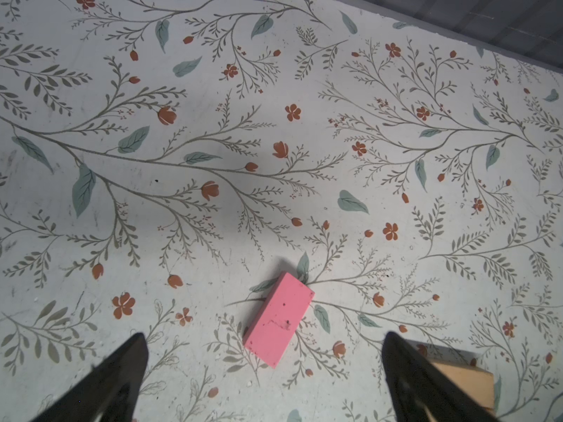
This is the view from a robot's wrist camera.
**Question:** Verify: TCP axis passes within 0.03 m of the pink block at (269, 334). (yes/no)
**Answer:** no

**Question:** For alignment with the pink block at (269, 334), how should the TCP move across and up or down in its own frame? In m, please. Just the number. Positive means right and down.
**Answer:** (0.005, 0.069)

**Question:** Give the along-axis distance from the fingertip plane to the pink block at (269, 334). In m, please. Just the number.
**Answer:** 0.059

